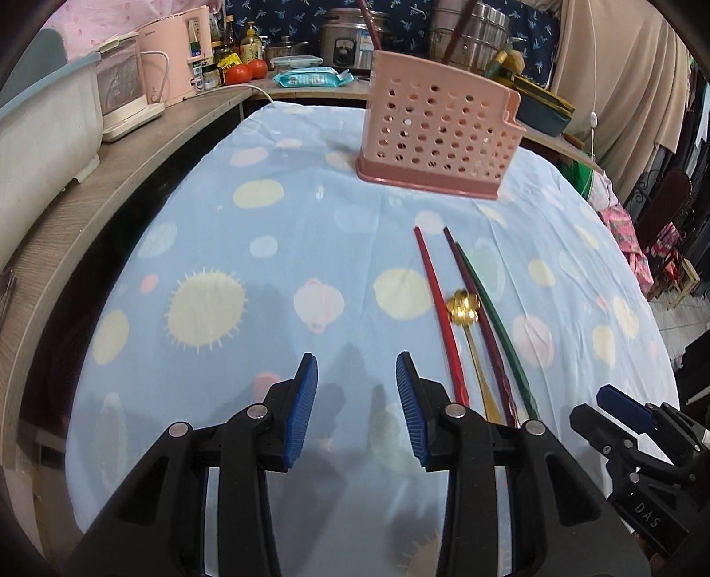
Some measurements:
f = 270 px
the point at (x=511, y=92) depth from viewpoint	9.2 inches.
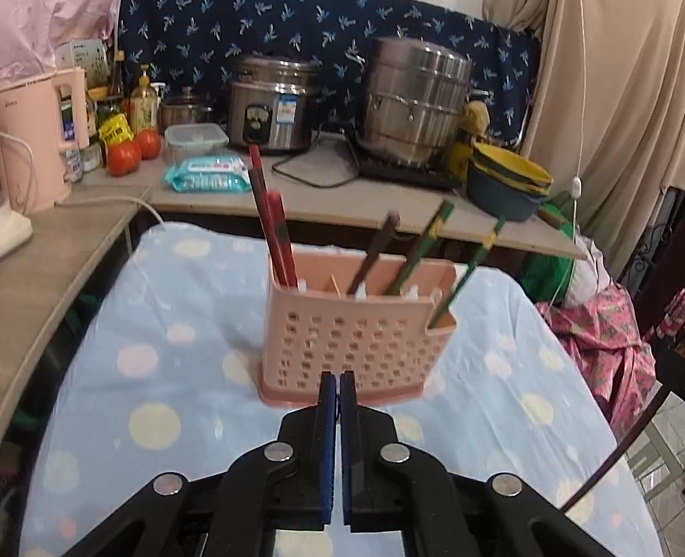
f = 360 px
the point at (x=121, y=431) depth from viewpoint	10.7 inches.
